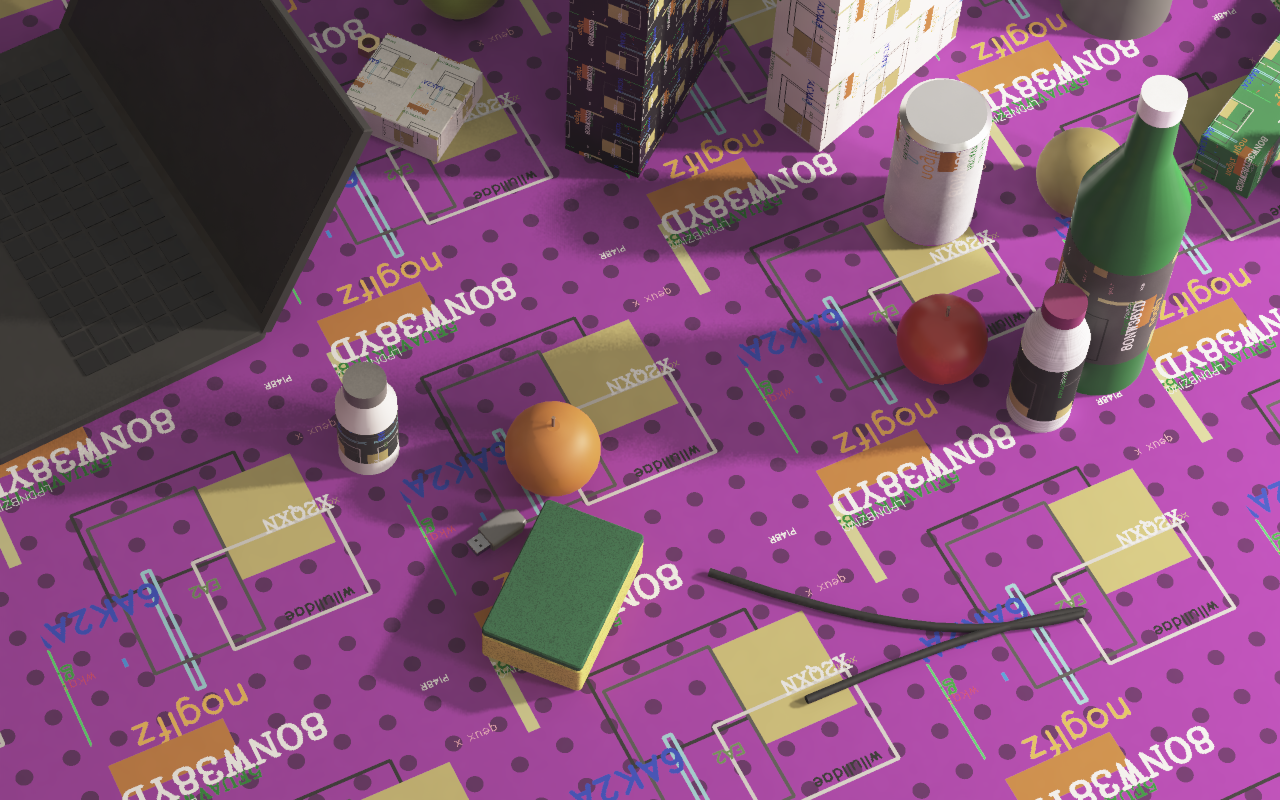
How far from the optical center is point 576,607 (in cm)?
216.2

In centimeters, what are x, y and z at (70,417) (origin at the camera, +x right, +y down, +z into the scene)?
(-39.7, 1.2, 225.4)

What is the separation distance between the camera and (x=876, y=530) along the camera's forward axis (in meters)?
2.24

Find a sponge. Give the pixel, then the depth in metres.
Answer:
[562, 595], 2.166 metres

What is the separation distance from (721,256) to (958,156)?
19.6 cm

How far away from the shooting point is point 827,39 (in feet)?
7.58

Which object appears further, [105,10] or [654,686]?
[105,10]

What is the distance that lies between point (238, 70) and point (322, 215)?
0.431ft

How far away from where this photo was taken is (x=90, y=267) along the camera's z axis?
7.617 ft

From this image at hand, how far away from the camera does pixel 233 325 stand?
230.1cm

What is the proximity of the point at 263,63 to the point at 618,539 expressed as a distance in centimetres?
41.6

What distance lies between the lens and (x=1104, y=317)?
7.310 feet

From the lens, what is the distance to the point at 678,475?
2.26 meters

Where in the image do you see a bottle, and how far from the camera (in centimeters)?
(1050, 360), 221.5 centimeters

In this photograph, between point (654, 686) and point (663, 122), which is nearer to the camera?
point (654, 686)

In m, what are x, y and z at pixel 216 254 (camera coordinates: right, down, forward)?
(-0.305, -0.105, 2.328)

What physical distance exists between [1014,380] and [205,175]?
59.6cm

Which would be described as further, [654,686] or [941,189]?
[941,189]

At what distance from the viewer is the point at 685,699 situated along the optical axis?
2.17 meters
